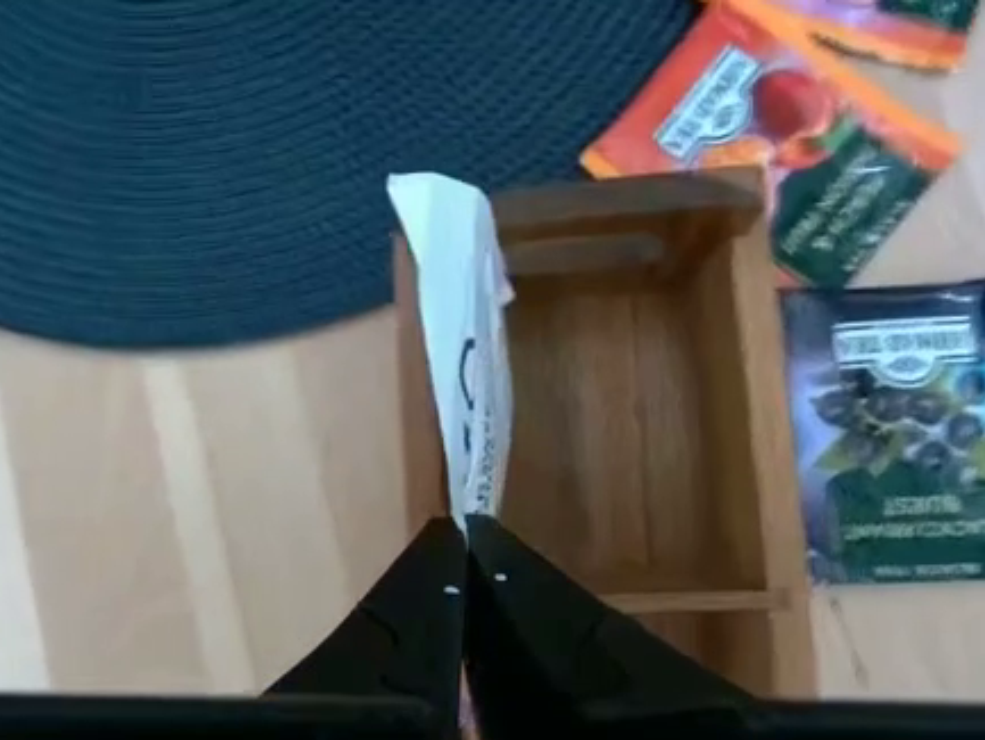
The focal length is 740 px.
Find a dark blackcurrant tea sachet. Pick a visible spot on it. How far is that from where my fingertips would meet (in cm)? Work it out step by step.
Where the fingertips would meet: pixel (463, 545), depth ≈ 11.0 cm
Dark blackcurrant tea sachet: pixel (926, 490), depth ≈ 18.1 cm
Forward = object depth - fingertip depth = 18.1 - 11.0 = 7.1 cm
Right of the fingertips ≈ 12.2 cm
Down from the fingertips ≈ -0.1 cm
Straight-line distance = sqrt(forward^2 + right^2 + down^2) = sqrt(7.1^2 + 12.2^2 + (-0.1)^2) = 14.1 cm
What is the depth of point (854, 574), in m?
0.182
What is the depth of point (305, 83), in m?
0.221
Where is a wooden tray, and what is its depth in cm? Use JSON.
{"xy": [654, 481], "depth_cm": 19.0}
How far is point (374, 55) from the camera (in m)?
0.219
